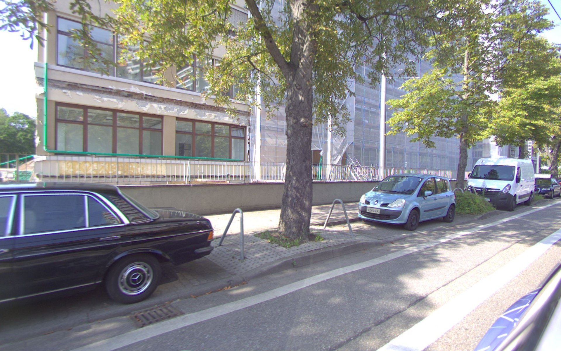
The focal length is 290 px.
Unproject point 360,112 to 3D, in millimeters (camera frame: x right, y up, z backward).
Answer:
(7565, 5217, -26305)

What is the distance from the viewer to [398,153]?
3061cm

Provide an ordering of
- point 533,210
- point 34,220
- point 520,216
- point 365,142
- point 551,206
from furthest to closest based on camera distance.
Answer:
point 365,142, point 551,206, point 533,210, point 520,216, point 34,220

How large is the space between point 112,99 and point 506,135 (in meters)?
23.8

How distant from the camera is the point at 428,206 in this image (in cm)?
855

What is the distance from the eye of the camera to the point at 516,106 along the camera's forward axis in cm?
2028

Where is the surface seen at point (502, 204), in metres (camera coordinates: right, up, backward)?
(10.32, -1.42, -13.26)

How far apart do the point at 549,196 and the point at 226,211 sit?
913 inches

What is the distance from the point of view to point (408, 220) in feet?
26.4

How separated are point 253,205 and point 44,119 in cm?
1135

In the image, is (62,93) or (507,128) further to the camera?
(507,128)

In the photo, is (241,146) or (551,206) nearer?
(551,206)

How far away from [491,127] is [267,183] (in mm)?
15571

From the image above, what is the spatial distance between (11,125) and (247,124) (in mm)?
70315

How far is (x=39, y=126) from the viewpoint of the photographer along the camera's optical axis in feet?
45.0

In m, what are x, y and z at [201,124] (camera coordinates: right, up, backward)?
(-5.15, 3.10, -19.73)

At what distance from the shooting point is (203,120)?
19012 mm

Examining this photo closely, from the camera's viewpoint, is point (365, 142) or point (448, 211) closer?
point (448, 211)

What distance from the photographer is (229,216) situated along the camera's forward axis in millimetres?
8947

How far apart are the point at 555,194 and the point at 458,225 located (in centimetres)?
1686

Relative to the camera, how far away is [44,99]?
13.8m

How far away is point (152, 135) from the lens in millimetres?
23110

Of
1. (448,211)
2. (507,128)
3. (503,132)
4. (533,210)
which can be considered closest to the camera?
(448,211)
